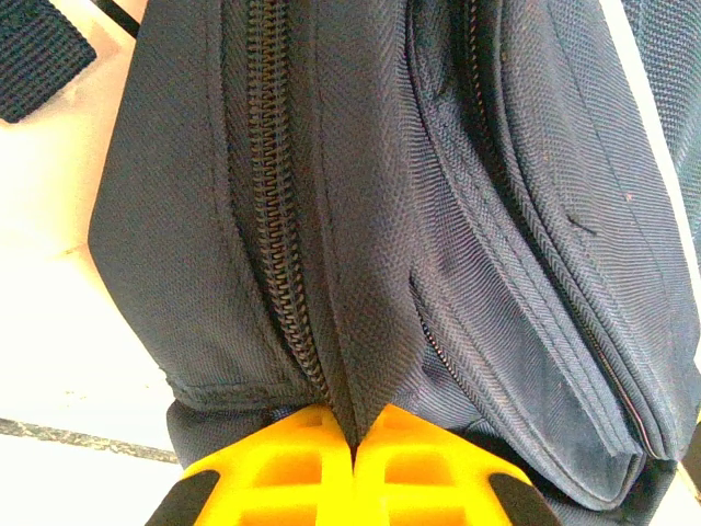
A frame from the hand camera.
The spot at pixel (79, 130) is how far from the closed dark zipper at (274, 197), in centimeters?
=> 6.1
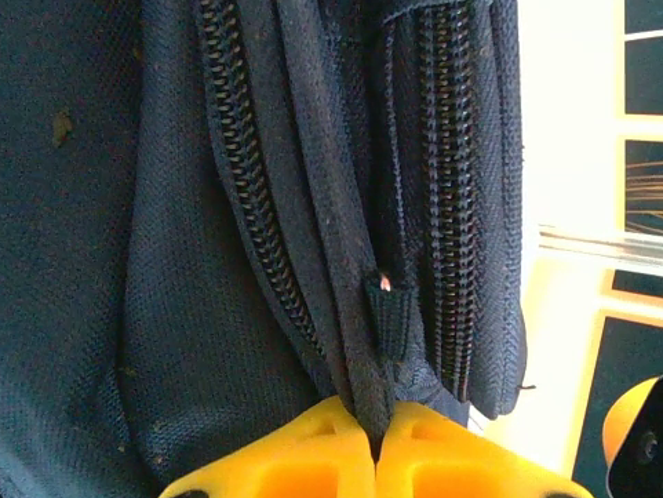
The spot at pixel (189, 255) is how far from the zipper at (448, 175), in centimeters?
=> 4.3
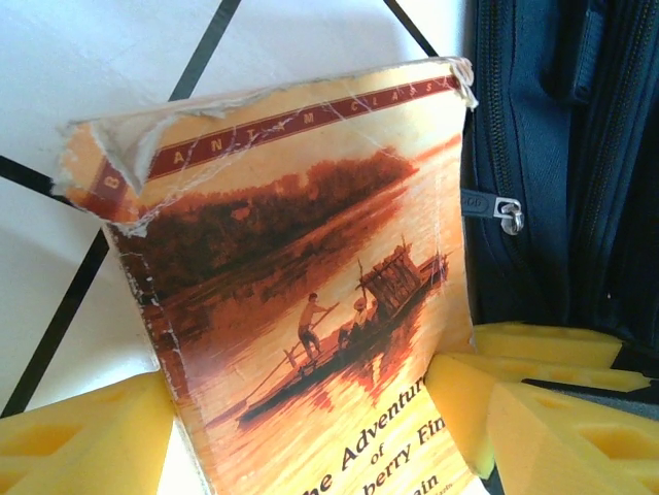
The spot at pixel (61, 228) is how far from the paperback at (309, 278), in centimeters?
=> 5.8
